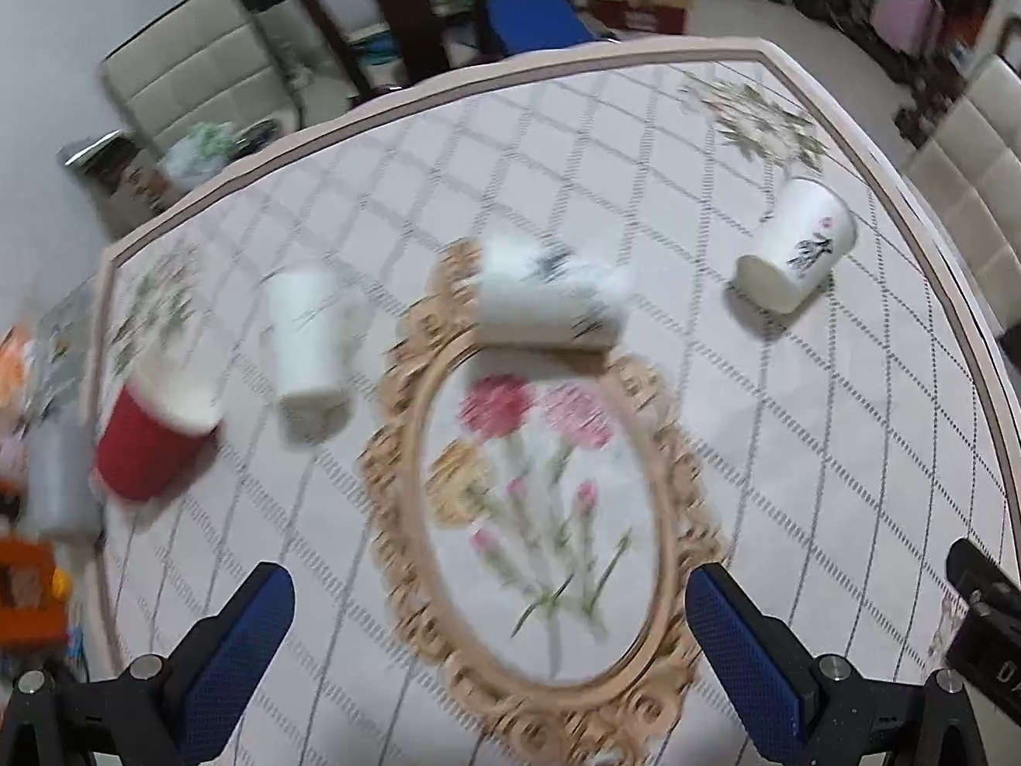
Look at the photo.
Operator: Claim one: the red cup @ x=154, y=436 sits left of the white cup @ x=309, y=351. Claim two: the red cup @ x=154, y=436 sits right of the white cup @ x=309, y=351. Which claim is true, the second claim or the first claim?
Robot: the first claim
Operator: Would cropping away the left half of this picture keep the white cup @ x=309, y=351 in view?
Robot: no
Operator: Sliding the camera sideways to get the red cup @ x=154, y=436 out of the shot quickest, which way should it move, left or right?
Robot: right
